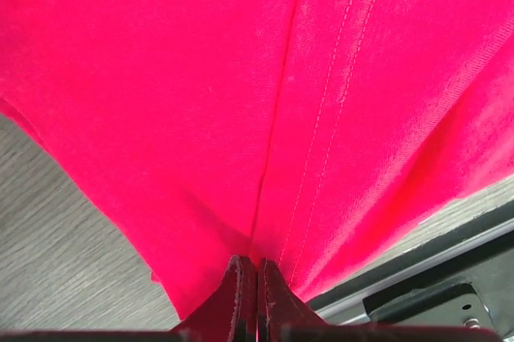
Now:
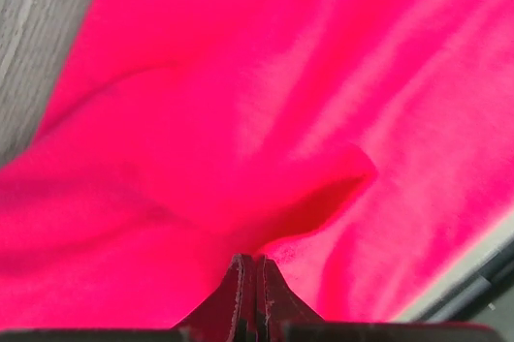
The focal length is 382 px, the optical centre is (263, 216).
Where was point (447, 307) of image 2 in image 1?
[507, 222]
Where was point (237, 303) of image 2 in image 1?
on the gripper
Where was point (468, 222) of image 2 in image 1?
out of view
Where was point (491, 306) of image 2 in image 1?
out of view
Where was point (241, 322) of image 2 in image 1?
on the gripper
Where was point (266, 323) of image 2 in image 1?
on the gripper
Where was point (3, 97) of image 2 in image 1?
out of view
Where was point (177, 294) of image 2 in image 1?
[265, 33]
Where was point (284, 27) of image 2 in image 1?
out of view
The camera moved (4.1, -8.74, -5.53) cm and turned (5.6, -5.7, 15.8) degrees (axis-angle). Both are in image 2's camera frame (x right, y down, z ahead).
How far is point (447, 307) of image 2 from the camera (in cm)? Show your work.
In image 1: (507, 222)
Lens distortion: small
Corrected for the turn = (507, 222) rotated by (-5.6, 5.7, -15.8) degrees = (560, 184)
Disparity in y = 184 - 307 = -123 px
Pixels from centre = 184 - 216 = -32 px
Depth = (focal length × move down - pixels from centre × move ahead) / disparity = (382 × (-8.74) - (-32) × (-5.53)) / (-123) = (-3338.68 - 176.96) / (-123) = -3515.64 / (-123) = 28.6 cm
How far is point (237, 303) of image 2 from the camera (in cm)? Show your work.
In image 1: it moves with the camera, so can't triangulate
Depth ≈ 9.3 cm
